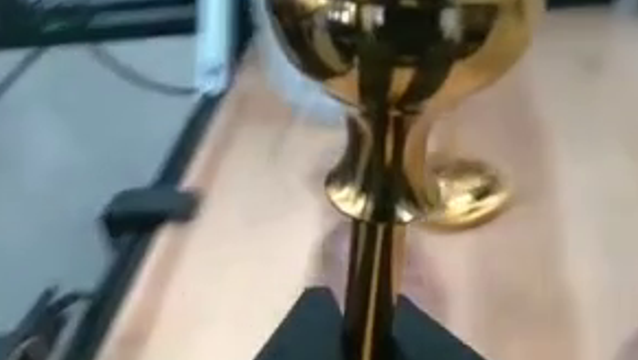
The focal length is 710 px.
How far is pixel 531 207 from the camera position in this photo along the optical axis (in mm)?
399

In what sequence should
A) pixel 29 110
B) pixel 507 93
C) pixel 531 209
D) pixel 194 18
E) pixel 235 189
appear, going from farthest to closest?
pixel 29 110 → pixel 194 18 → pixel 507 93 → pixel 235 189 → pixel 531 209

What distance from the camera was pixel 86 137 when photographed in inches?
87.77

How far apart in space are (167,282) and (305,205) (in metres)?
0.094

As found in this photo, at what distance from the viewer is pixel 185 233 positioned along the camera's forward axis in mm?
422

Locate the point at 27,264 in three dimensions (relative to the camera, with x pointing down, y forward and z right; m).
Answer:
(0.212, 1.751, -0.733)

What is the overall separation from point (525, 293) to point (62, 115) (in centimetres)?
226.6

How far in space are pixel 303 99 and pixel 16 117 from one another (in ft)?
7.135

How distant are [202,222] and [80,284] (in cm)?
8.3

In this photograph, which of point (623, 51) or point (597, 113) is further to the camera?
point (623, 51)

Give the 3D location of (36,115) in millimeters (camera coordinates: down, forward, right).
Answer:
(-222, 2408, -972)

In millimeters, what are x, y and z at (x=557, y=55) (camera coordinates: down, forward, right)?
(-90, 529, 174)

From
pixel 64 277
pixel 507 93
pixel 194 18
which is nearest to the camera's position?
pixel 64 277

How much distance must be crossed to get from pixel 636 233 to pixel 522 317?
84mm

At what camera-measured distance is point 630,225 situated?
37.7cm

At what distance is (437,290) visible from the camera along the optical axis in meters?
0.358

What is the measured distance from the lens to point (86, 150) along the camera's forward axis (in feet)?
7.105

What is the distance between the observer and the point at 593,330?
0.325 m

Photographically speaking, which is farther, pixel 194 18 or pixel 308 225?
pixel 194 18

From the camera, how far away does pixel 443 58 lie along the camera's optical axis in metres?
0.076

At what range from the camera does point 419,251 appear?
38.3 cm

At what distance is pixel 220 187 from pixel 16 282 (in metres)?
1.439

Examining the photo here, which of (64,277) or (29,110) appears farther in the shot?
(29,110)
